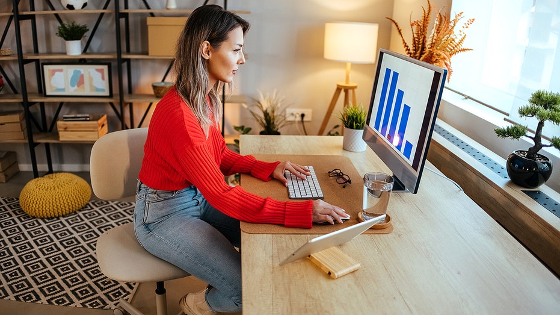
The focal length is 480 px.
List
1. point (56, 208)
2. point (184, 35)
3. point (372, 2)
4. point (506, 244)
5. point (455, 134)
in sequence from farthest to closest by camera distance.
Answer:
point (372, 2) > point (56, 208) > point (455, 134) > point (184, 35) > point (506, 244)

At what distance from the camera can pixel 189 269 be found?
4.75 ft

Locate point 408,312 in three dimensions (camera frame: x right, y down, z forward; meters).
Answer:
(0.26, 0.31, 0.96)

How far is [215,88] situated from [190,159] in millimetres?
419

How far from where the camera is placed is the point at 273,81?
3.54 metres

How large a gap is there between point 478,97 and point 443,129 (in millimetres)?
295

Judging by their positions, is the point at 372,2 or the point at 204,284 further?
the point at 372,2

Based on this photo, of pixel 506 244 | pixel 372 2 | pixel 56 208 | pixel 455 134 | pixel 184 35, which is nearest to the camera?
pixel 506 244

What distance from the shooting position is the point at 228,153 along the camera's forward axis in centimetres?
177

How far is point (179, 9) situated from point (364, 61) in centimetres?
128

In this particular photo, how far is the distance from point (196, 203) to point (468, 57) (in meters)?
1.70

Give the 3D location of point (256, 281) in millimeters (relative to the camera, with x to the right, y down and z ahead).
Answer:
(-51, 269, 1045)

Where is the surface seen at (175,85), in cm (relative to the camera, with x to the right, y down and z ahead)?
(-32, -23, 150)

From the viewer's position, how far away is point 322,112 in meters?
3.64

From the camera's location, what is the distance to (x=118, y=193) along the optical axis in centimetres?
175

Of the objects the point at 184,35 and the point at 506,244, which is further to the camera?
the point at 184,35

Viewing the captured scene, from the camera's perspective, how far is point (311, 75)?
3.54 meters

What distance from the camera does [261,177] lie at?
1649 millimetres

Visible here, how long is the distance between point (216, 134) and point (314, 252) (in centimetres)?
75

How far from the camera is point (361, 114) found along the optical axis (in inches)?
76.9

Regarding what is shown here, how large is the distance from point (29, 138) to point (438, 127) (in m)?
2.65

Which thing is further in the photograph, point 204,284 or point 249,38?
point 249,38

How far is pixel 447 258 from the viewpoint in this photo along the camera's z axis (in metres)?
1.17
